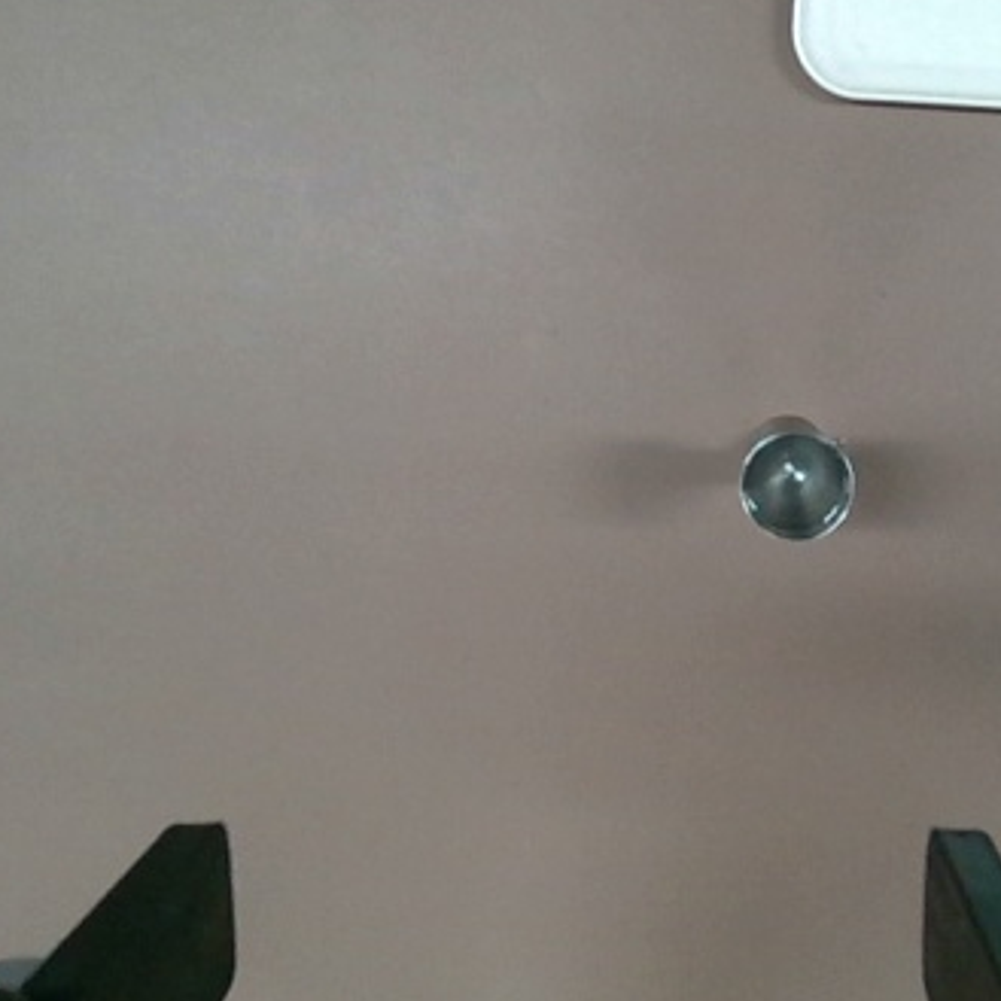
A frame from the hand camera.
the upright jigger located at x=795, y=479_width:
5.7 cm.
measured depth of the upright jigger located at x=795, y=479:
58.5 cm.
